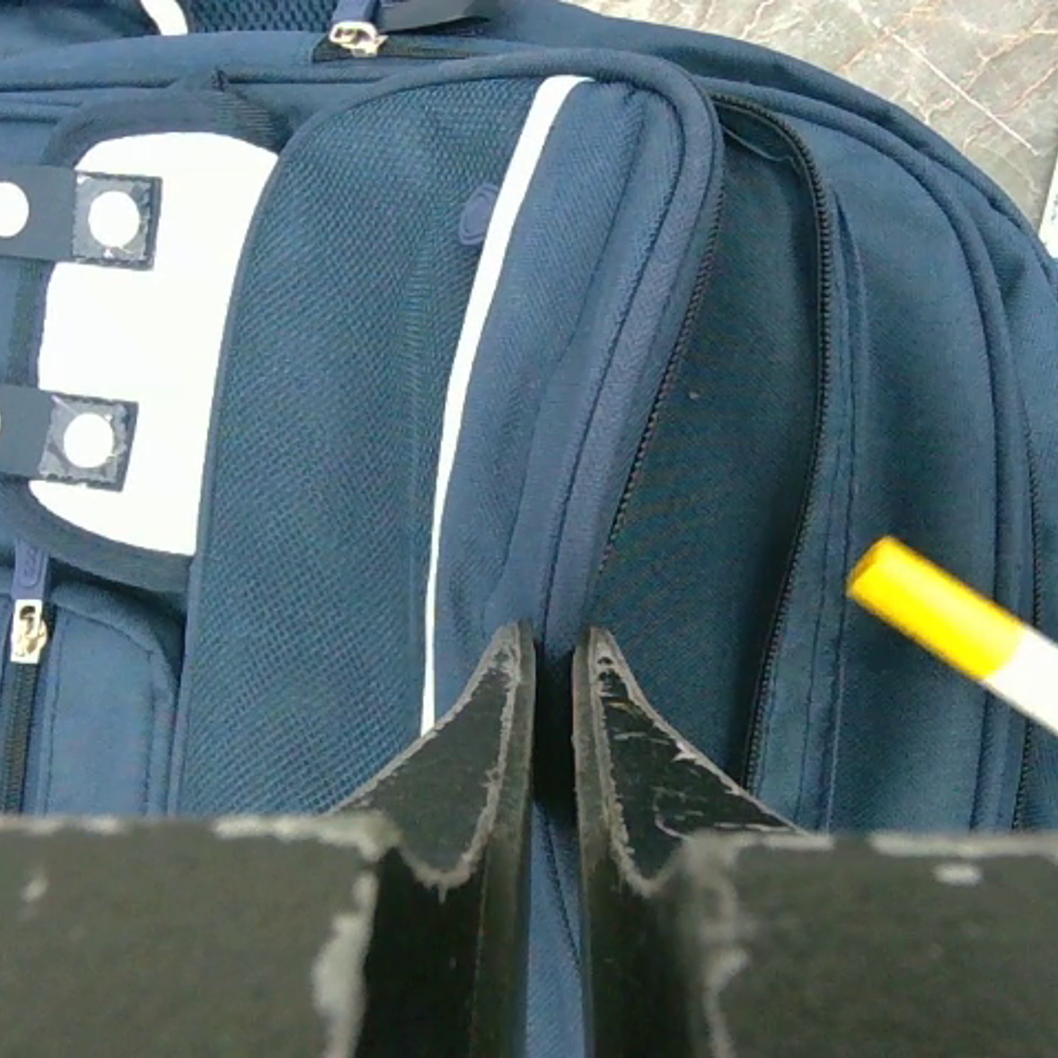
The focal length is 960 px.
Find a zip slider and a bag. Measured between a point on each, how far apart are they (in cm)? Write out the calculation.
Zip slider: at (31, 560), depth ≈ 25.9 cm
Bag: at (272, 347), depth ≈ 24.4 cm
Difference in the image plane ≈ 9.0 cm
Depth difference = 25.9 - 24.4 = 1.5 cm
Distance = sqrt(difference in the image plane^2 + depth difference^2) = sqrt(9.0^2 + 1.5^2) = 9.1 cm
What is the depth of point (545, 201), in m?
0.173
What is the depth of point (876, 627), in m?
0.196
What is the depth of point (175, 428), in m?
0.256
